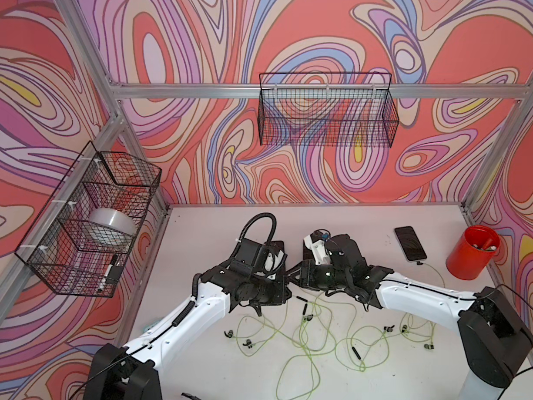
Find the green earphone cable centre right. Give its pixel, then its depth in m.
(350, 337), 0.899 m
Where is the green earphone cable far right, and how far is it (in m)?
(428, 344), 0.886 m
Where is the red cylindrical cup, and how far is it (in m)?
(477, 245), 1.013 m
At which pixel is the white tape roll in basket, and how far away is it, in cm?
(115, 219), 75.4 cm
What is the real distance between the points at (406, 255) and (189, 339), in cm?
78.5
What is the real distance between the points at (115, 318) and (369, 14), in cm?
110.2
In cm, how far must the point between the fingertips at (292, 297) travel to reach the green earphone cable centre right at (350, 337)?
21.8
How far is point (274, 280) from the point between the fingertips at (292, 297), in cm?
10.2
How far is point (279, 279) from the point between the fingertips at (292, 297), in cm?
10.6
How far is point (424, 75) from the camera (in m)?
0.909
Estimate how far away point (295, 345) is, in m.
0.882
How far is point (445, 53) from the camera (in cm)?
85.2
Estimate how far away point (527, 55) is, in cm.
84.9
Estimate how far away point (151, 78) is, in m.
0.897
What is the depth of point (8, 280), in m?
0.587
